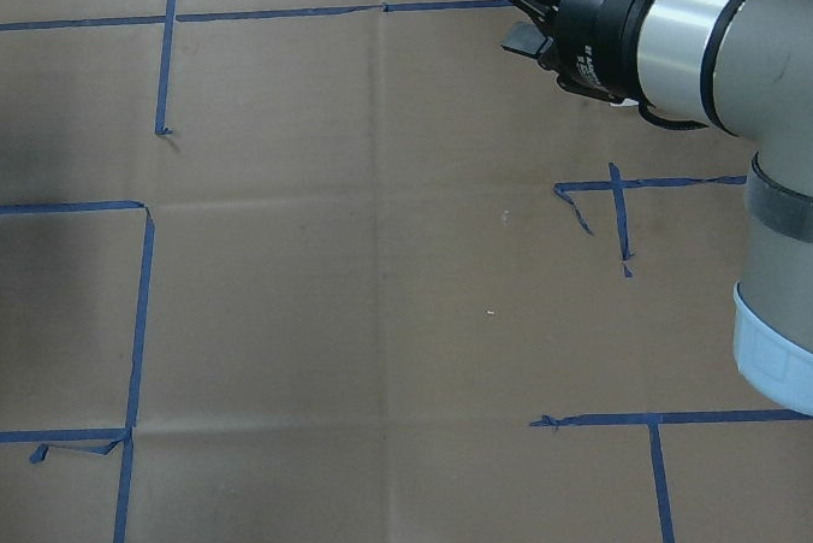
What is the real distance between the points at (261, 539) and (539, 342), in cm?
31.5
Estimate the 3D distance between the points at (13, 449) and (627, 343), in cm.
59.3
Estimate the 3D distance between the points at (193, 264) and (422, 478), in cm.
31.4
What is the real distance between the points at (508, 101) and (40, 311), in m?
0.539
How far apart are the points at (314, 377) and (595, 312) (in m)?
0.282
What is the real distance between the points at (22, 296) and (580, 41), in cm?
65.0
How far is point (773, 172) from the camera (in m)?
0.366
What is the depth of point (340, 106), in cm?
93.6
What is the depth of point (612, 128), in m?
0.901
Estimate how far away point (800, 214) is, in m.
0.358
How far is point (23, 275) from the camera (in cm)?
87.0
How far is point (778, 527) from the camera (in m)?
0.736
